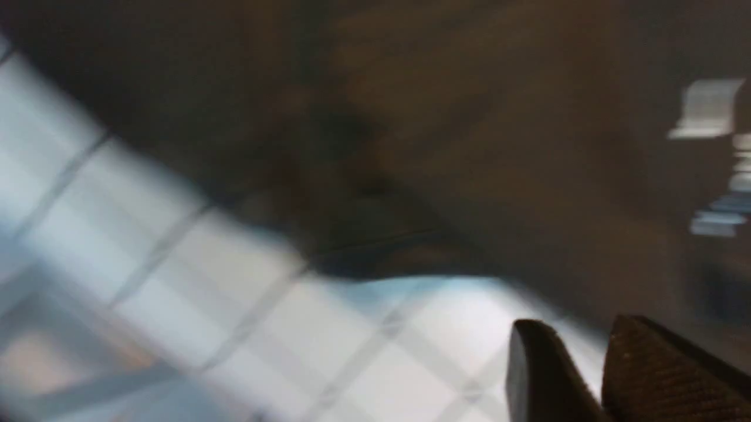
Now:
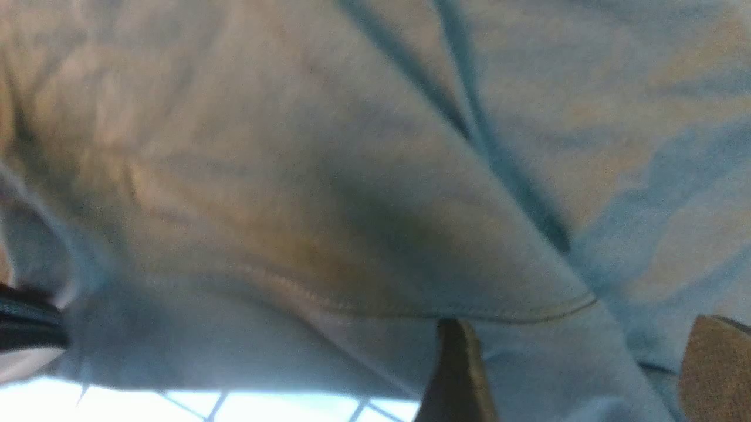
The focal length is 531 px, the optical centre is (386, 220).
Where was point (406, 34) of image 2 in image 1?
out of view
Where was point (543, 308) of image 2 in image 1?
out of view
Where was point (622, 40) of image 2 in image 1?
out of view
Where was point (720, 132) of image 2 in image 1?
out of view
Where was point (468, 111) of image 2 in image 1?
out of view
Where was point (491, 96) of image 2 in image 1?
out of view
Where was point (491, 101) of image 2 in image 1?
out of view
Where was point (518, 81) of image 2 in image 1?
out of view
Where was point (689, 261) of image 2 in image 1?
out of view
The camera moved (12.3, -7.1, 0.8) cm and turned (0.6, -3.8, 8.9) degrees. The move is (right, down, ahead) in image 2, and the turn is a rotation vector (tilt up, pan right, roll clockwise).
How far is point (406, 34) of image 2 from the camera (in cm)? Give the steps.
Same point in image 1: out of view, so can't triangulate
Estimated depth ≈ 17.7 cm
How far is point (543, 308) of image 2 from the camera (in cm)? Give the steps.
Same point in image 1: out of view, so can't triangulate
Estimated depth ≈ 17.7 cm
